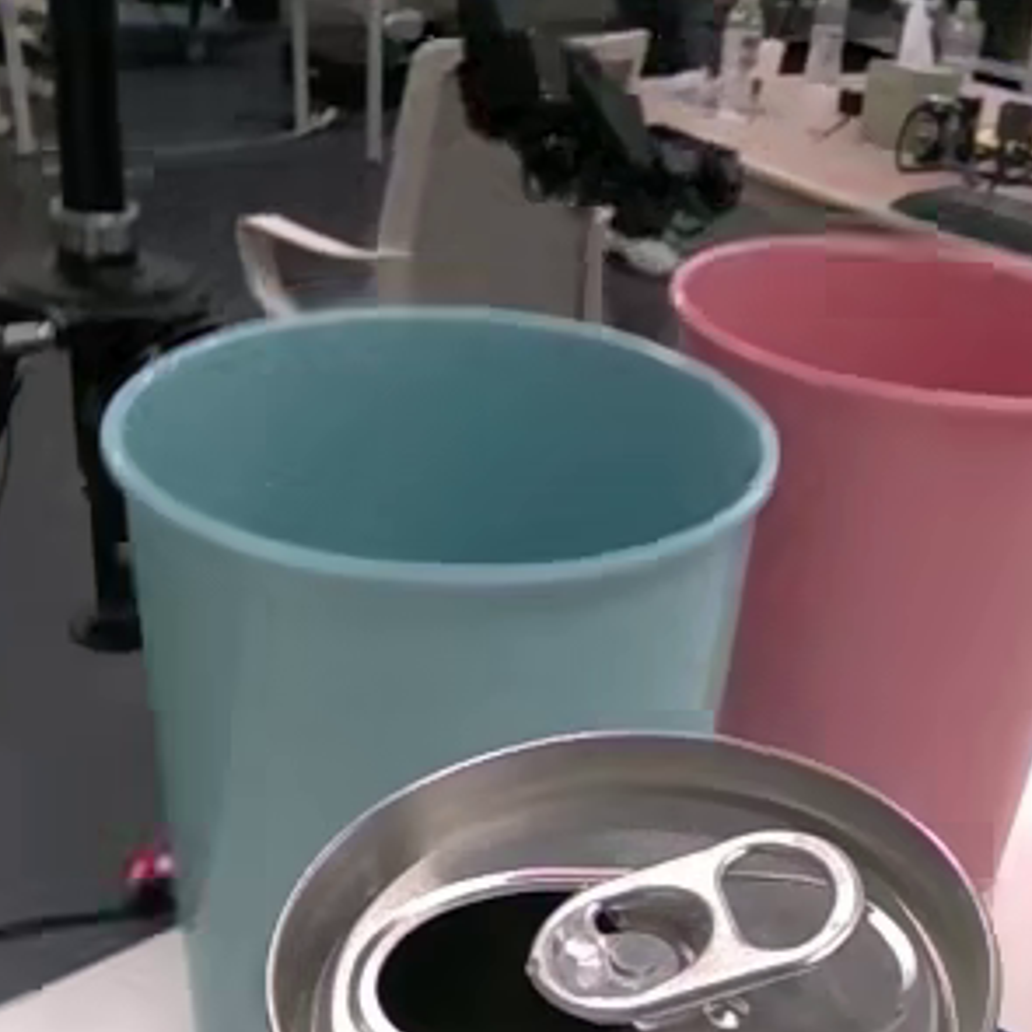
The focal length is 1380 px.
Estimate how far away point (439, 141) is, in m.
1.826
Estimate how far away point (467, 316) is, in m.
0.412
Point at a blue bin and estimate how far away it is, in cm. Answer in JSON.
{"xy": [344, 564], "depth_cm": 27.8}
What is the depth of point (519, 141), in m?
0.662
